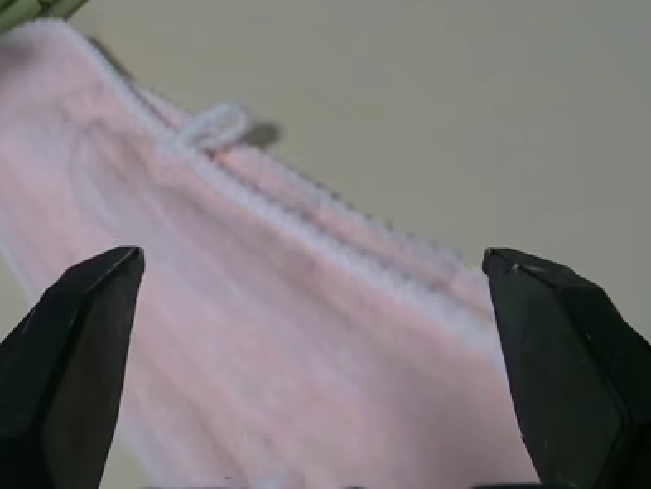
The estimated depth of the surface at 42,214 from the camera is 13.0 in.
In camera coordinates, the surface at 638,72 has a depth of 9.7 in.
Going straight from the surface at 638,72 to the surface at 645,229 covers 2.7 in.
